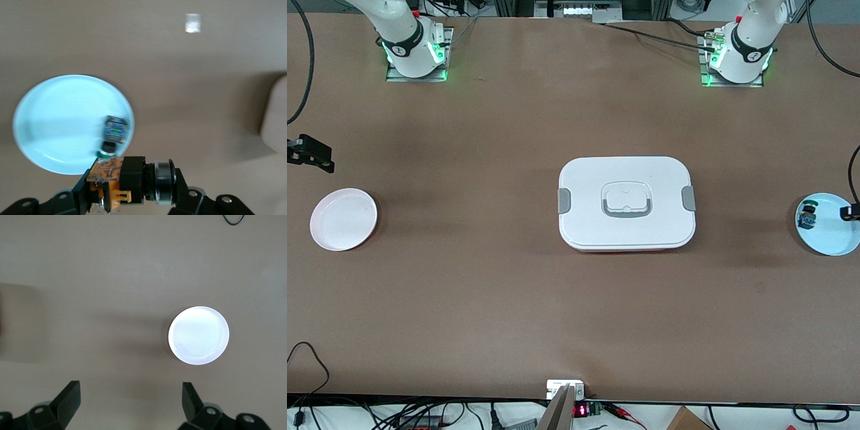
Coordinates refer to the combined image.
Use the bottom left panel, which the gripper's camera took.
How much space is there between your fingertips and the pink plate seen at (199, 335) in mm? 422
